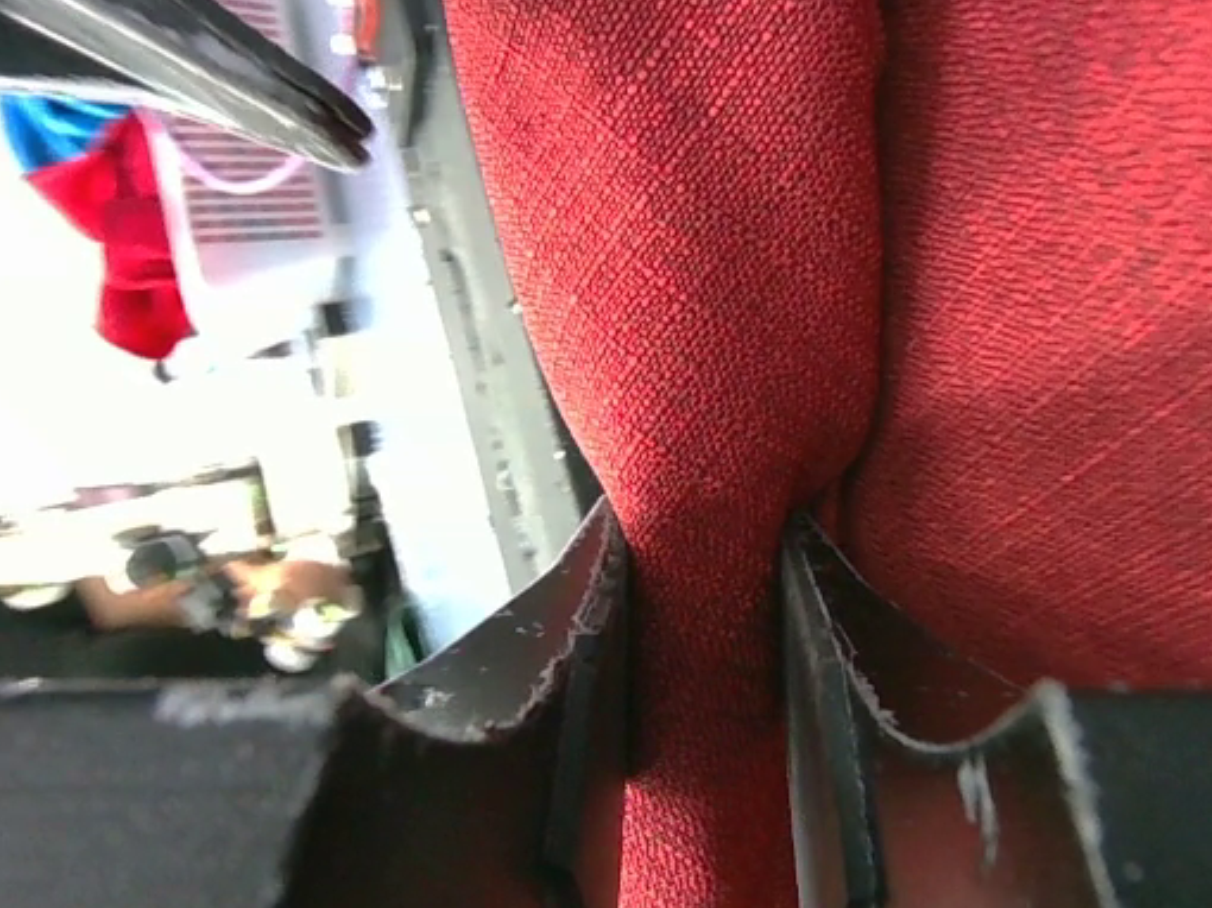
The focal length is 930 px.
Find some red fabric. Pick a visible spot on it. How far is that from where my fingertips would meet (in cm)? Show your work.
Where the fingertips would meet: pixel (711, 521), depth ≈ 14.9 cm
Red fabric: pixel (103, 188), depth ≈ 62.4 cm
Ahead = object depth - fingertip depth = 62.4 - 14.9 = 47.5 cm
Right of the fingertips ≈ -41.8 cm
Down from the fingertips ≈ -16.2 cm
Total distance = √(ahead² + right² + down²) = √(47.5² + (-41.8)² + (-16.2)²) = 65.3 cm
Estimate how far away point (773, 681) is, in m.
0.127
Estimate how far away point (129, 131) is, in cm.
62.0
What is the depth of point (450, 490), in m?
0.471
